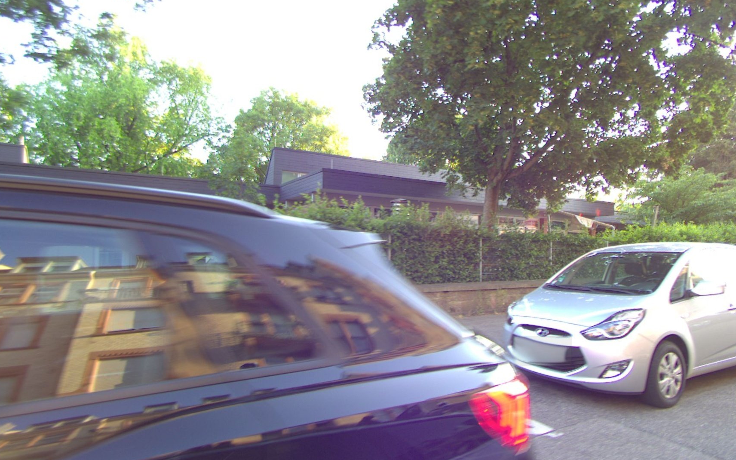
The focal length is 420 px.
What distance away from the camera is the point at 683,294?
4.35 metres

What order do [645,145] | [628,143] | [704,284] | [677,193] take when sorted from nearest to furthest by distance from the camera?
[704,284] < [628,143] < [645,145] < [677,193]

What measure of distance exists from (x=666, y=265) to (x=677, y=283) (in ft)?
0.76

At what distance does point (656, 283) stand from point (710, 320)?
85 centimetres

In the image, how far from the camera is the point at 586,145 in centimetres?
1036

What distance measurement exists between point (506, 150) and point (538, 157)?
10.7 ft

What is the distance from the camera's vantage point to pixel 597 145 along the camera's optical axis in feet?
39.0

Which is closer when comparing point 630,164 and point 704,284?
point 704,284

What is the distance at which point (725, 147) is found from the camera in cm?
3422

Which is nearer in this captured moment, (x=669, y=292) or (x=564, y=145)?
(x=669, y=292)

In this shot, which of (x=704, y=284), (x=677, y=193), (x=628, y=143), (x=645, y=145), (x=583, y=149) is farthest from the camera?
(x=677, y=193)

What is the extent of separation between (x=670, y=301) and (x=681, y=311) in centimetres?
16

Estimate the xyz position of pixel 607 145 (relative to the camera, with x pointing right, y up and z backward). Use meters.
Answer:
(7.26, 2.35, -11.97)

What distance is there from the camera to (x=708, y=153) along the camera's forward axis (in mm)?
33895

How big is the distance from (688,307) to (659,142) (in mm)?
10705

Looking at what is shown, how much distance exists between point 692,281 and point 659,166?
11.2 metres

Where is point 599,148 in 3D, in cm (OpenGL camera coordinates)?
(654, 212, -1117)

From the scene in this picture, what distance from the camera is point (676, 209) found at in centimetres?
2056

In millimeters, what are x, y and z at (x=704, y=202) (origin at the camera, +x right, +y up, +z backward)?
(17121, 1303, -20085)

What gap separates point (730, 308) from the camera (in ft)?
15.0

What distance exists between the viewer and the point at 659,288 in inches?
166

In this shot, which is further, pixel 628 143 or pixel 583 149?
pixel 628 143

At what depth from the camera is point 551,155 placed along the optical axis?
11211 millimetres
